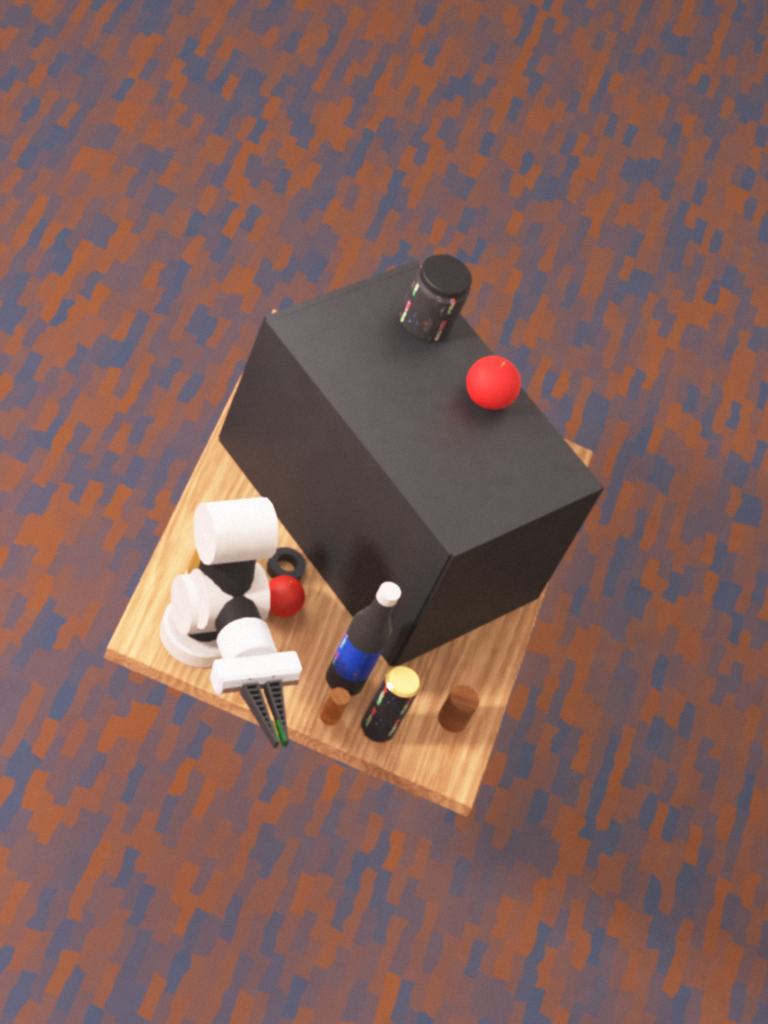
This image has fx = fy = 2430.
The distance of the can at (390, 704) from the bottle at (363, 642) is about 0.10 m.
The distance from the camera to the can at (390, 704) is 3.45 m.
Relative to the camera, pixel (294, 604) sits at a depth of 3.58 m.
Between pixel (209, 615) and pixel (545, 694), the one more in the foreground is pixel (209, 615).
